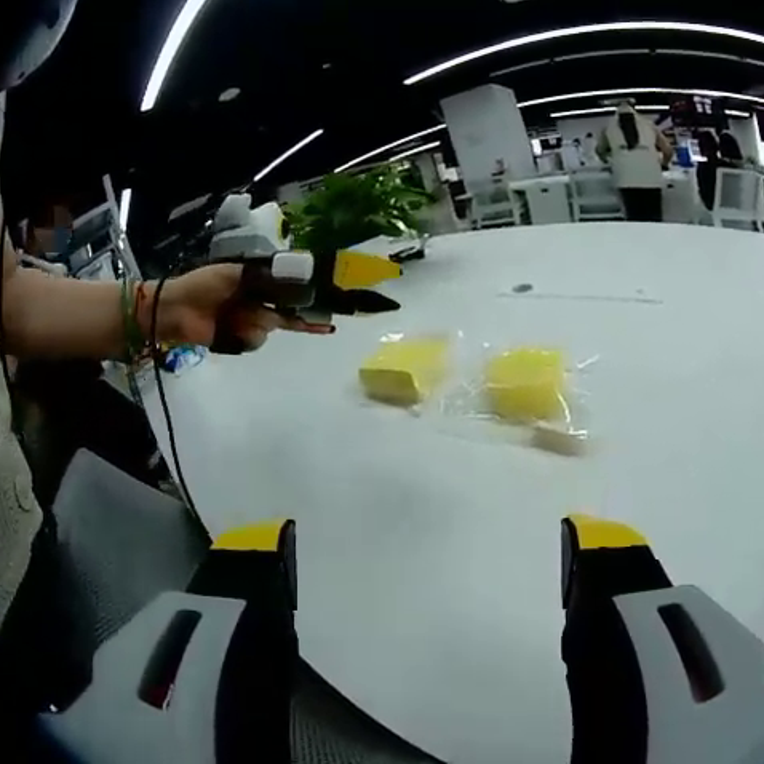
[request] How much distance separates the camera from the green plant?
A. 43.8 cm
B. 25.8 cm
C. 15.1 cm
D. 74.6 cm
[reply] D
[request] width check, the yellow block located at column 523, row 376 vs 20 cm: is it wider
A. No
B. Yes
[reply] A
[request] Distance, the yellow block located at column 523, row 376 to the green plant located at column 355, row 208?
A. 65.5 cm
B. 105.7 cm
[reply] A
